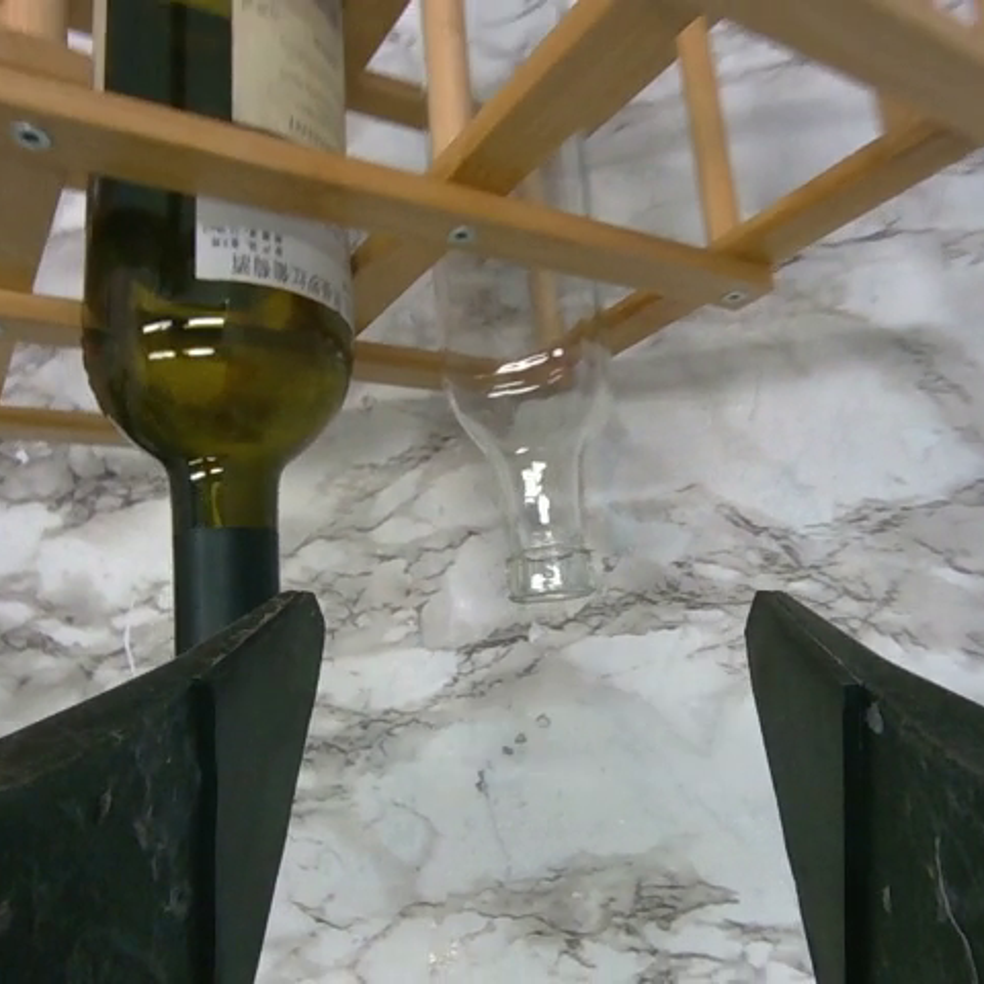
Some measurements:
If the hand sits mid-frame, which side of it, left or right, has less room to spare because of the wine rack at (970, 83)? right
Pulling the wine rack at (970, 83) toward the side edge of the photo it's closest to: right or left? right
